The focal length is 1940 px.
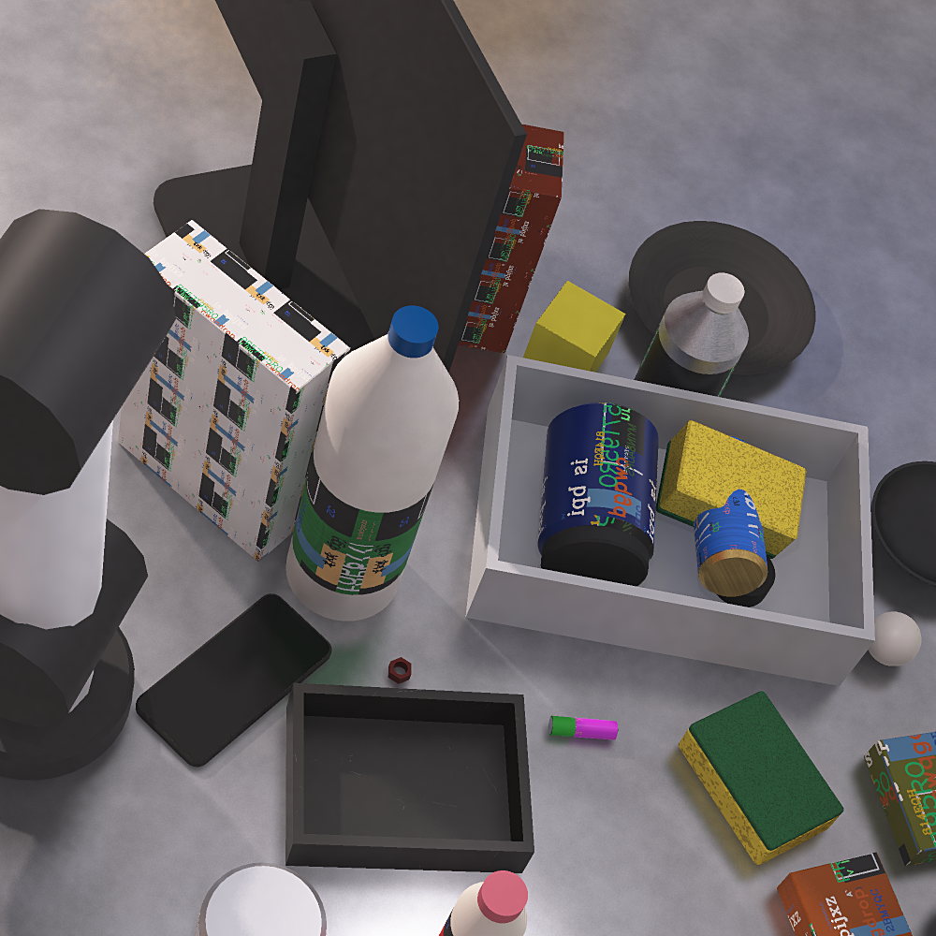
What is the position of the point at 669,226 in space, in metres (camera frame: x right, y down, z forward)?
(0.179, -0.215, 1.724)

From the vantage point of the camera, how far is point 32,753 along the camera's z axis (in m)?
1.317

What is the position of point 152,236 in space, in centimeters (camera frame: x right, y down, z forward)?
(-26.5, -19.4, 162.9)

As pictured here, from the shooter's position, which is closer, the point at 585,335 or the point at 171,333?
the point at 171,333

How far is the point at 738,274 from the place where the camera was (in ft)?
5.686

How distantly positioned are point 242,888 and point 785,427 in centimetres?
58.3

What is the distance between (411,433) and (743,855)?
41.7cm

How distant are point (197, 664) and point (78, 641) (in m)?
0.180

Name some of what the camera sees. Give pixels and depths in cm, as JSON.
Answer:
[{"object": "plate", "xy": [742, 255], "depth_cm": 173.6}, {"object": "jar", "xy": [599, 493], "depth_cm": 146.3}]

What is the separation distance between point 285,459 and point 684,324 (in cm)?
35.4

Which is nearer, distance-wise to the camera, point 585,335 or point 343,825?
point 343,825

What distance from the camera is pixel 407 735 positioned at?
1.418 m

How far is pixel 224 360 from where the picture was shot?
1330 mm

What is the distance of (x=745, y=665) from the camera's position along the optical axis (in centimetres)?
150.8

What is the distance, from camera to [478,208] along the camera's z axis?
123.6cm

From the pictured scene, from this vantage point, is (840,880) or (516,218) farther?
(516,218)

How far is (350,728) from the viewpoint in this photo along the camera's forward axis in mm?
1411

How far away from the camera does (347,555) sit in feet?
4.546
